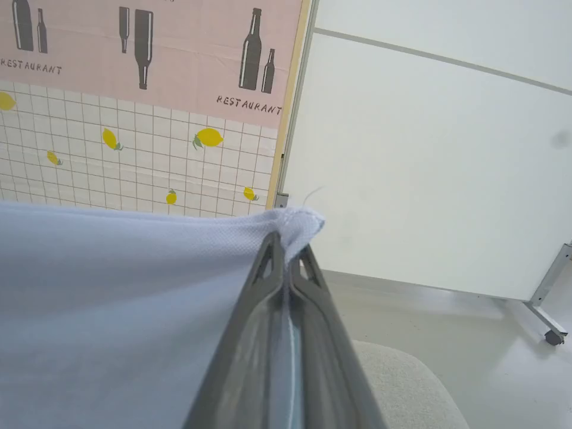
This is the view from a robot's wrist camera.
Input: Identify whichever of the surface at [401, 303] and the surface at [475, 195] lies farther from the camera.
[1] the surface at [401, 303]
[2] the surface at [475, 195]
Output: [1]
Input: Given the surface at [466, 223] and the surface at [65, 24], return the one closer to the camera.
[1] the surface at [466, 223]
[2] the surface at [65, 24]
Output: [2]
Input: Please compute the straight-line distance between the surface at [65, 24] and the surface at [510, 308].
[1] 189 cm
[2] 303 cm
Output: [1]
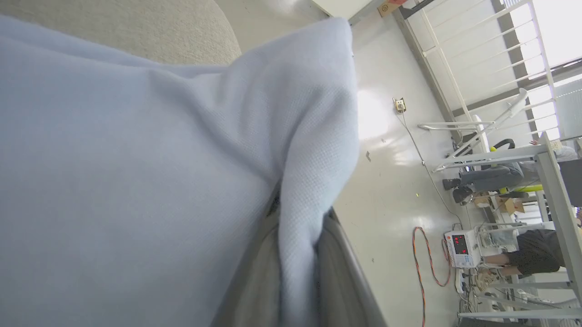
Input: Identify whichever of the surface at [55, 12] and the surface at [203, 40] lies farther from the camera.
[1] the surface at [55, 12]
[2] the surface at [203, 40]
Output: [2]
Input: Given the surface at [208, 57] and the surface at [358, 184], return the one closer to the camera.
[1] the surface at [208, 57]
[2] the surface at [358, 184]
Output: [1]
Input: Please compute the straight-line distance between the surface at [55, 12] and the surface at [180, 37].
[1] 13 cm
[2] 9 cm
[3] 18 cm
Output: [2]
